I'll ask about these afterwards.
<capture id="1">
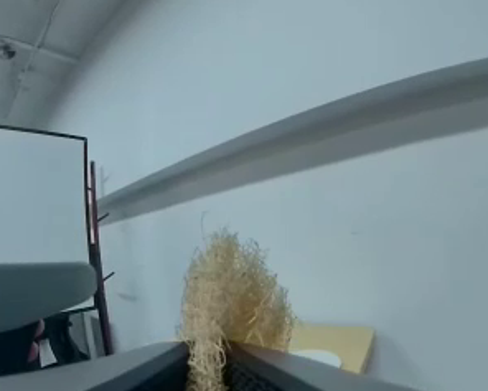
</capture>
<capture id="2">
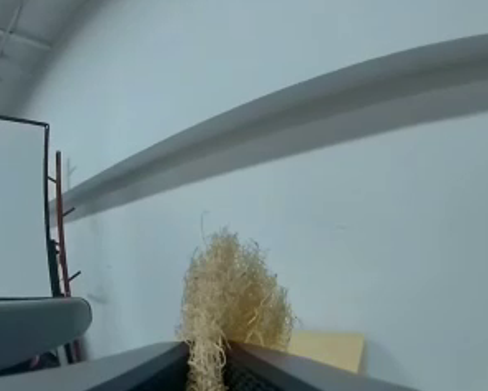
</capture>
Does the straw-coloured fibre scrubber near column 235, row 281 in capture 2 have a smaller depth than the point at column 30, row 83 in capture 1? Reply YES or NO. YES.
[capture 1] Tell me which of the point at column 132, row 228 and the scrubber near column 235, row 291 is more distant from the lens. The point at column 132, row 228.
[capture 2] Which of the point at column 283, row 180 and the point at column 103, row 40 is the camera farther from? The point at column 103, row 40.
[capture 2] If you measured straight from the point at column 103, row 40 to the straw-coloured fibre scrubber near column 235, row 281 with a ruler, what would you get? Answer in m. About 1.66 m.
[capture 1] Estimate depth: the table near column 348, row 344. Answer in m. About 0.64 m.
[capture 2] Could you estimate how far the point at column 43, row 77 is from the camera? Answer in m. About 1.71 m.
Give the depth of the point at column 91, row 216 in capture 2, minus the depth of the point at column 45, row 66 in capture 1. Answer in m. -0.53 m.
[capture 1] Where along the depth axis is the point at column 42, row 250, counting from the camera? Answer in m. About 0.85 m.
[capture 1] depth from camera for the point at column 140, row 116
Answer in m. About 1.27 m.
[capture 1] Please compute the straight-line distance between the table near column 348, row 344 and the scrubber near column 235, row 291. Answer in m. About 0.74 m.
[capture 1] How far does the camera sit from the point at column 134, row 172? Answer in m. About 1.25 m.
